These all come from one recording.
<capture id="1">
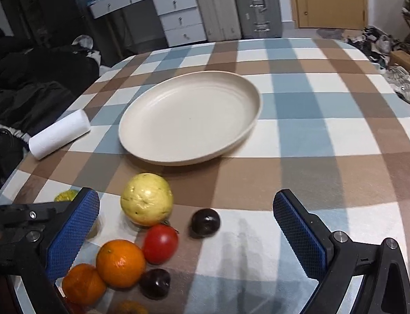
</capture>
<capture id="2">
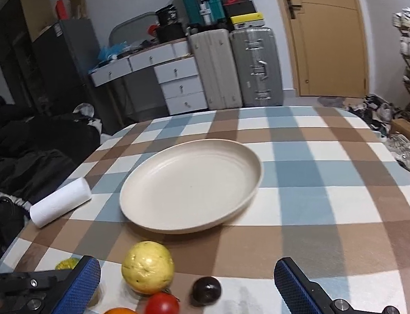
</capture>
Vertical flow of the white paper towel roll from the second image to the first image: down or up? Up.
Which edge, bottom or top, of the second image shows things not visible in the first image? Top.
